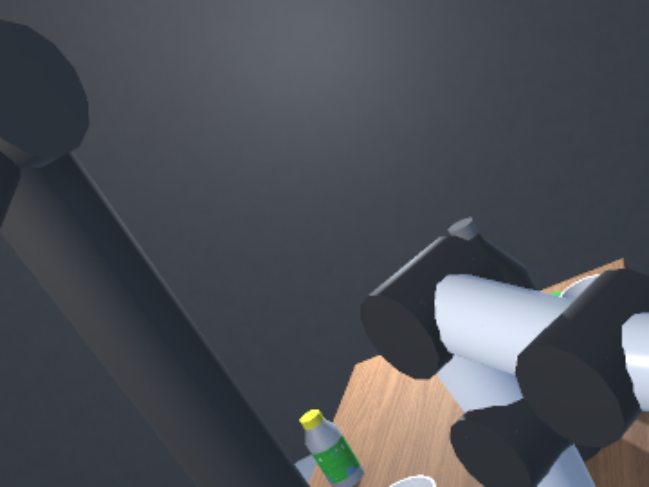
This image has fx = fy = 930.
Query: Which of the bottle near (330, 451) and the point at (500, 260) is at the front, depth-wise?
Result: the point at (500, 260)
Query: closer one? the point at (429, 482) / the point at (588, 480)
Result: the point at (588, 480)
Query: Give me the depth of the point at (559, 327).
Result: 63.9 cm
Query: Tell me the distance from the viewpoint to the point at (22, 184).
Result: 73.2 cm
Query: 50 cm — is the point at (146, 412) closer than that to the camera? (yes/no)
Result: no
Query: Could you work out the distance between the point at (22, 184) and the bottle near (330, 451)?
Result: 66.9 cm
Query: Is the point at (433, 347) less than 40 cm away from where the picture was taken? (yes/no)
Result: no
